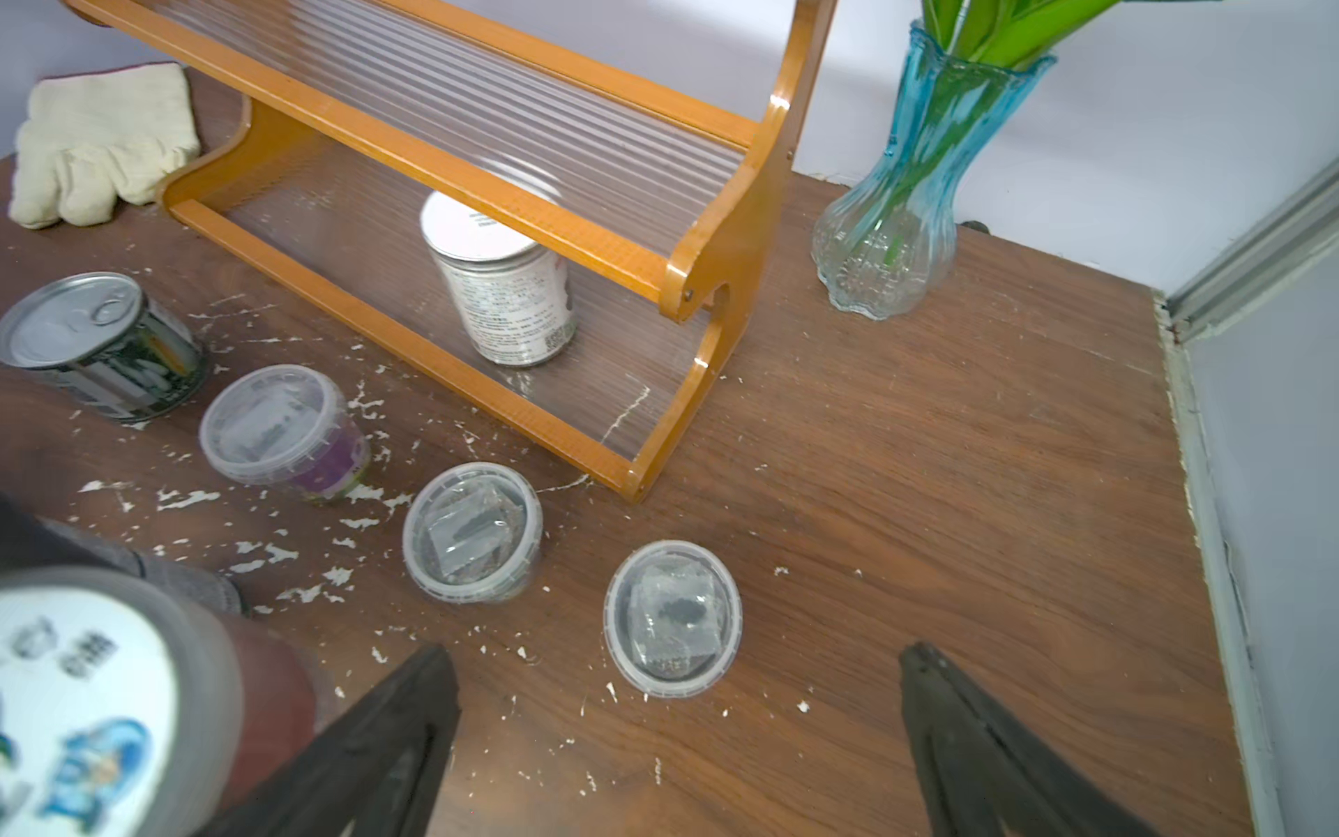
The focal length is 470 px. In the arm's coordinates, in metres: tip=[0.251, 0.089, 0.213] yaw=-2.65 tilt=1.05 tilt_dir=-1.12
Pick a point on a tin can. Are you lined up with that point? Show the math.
Tin can: pixel (123, 341)
Spot straight below the gripper: (648, 716)
Gap right in the image ≈ -0.346 m
Gap up in the image ≈ 0.184 m
Image right, in the arm's axes = (cos(yaw), sin(yaw)) = (cos(-2.65), sin(-2.65)) = (-0.882, -0.472)
Image up, in the arm's axes = (-sin(yaw), cos(yaw)) = (0.472, -0.882)
Move = gap right × image right + gap up × image up = -0.346 × (-0.882, -0.472) + 0.184 × (0.472, -0.882) = (0.392, 0.001) m
Target = tip + move = (0.251, 0.089) + (0.392, 0.001) = (0.643, 0.090) m
Distance to move = √(0.392² + 0.001²) = 0.392 m
Lined up (within 0.02 m)? 0.392 ≥ 0.02, so no
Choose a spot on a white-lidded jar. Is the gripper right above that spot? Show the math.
White-lidded jar: pixel (504, 274)
Spot straight below the gripper: (648, 716)
Gap right in the image ≈ -0.099 m
Gap up in the image ≈ 0.209 m
Image right, in the arm's axes = (cos(yaw), sin(yaw)) = (cos(-2.65), sin(-2.65)) = (-0.882, -0.472)
Image up, in the arm's axes = (-sin(yaw), cos(yaw)) = (0.472, -0.882)
Move = gap right × image right + gap up × image up = -0.099 × (-0.882, -0.472) + 0.209 × (0.472, -0.882) = (0.186, -0.138) m
Target = tip + move = (0.251, 0.089) + (0.186, -0.138) = (0.437, -0.049) m
Distance to move = √(0.186² + (-0.138)²) = 0.232 m
Lined up (within 0.02 m)? 0.232 ≥ 0.02, so no
